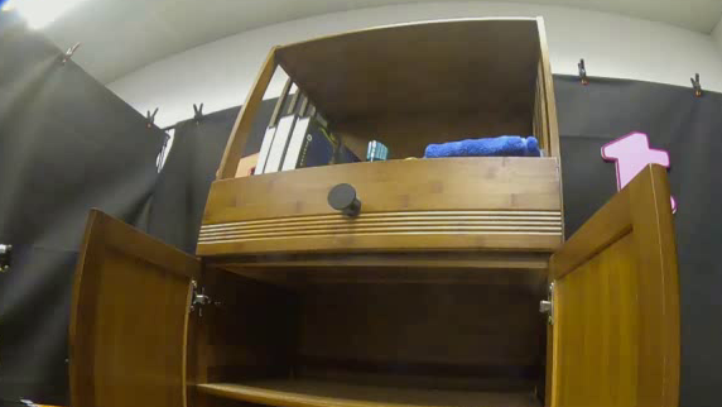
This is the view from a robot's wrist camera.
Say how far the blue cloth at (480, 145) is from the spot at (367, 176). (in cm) The actual distance between the blue cloth at (480, 145) and the spot at (367, 176) is close to 18.0 centimetres.
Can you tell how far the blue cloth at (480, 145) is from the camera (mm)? The distance from the camera to the blue cloth at (480, 145) is 609 millimetres.
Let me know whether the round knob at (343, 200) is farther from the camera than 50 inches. no
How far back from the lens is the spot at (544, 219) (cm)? The spot at (544, 219) appears at a camera distance of 48.5 centimetres.
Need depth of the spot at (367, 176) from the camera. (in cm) The camera is separated from the spot at (367, 176) by 60.9 centimetres.
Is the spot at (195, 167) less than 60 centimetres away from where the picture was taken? no
